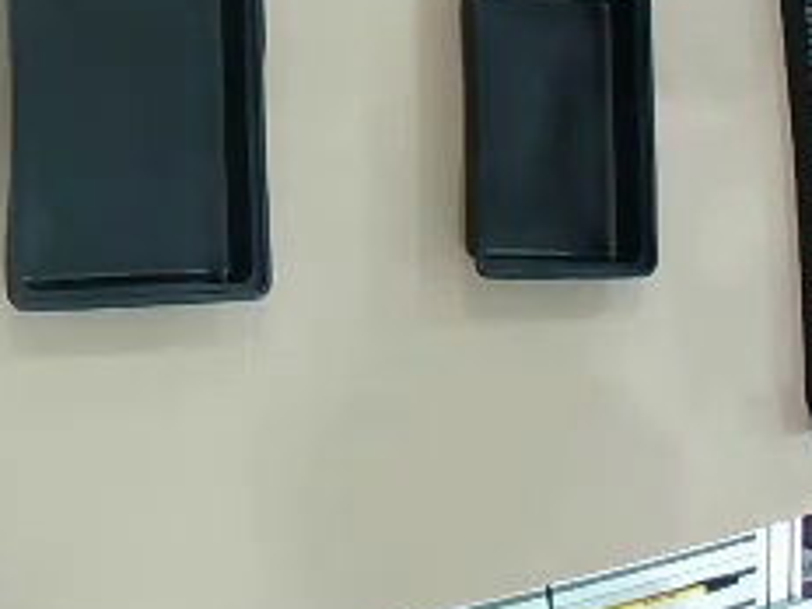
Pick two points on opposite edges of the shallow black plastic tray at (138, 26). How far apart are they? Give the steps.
True size ~ 12.7 cm
Opposite edges: (17, 117), (262, 114)
Size in pixels = sqrt((262 - 17)**2 + (117 - 114)**2) = 245 px
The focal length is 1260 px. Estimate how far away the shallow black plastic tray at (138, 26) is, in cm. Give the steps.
Distance from the camera = focal length * true size / size in pixels = 1260 * 12.7 / 245 = 65.3 cm
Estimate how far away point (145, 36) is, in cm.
65.4
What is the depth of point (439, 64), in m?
0.728
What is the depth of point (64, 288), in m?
0.626
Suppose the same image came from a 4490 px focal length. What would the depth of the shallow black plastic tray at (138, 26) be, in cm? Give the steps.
Distance from the camera = focal length * true size / size in pixels = 4490 * 12.7 / 245 = 232.7 cm
